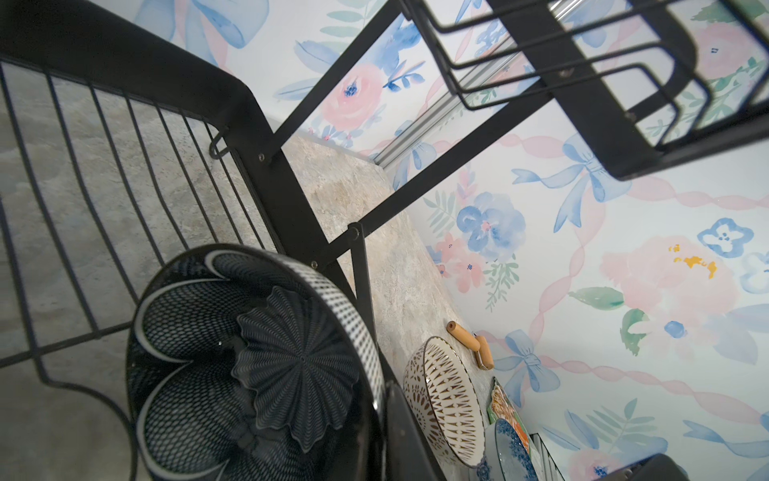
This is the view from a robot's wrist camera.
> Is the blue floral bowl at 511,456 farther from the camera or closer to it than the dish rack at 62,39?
Farther
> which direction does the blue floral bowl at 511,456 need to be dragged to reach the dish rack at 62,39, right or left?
Left
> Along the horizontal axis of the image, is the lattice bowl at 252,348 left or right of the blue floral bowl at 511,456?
Left
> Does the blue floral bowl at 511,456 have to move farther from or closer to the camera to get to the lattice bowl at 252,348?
Closer
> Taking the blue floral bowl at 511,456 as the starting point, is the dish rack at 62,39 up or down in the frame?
Up
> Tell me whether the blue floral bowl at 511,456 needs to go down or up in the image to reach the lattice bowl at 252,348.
Up
